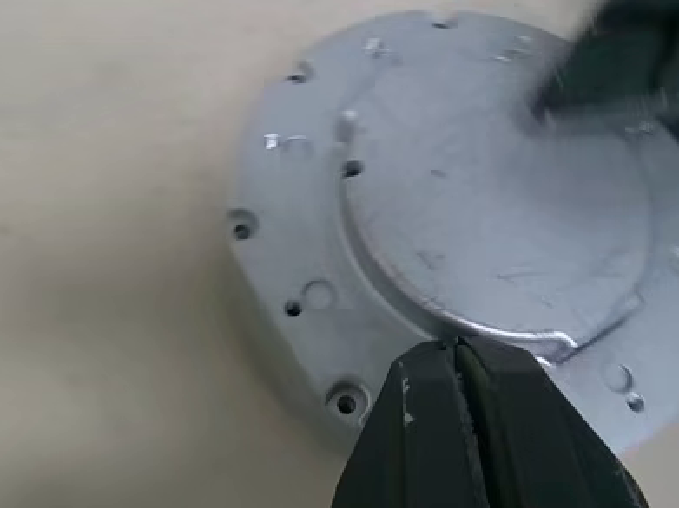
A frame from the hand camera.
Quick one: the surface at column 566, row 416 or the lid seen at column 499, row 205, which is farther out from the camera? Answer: The lid seen at column 499, row 205 is the farther one.
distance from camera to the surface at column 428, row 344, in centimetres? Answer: Estimated at 9.8cm.
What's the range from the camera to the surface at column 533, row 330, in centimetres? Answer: Somewhere near 10.8cm.
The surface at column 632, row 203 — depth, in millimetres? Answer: Close to 119mm.
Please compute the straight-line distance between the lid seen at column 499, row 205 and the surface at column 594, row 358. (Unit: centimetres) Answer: Estimated: 3.0cm.
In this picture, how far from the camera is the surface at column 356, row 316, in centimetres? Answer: About 11.1cm from the camera.
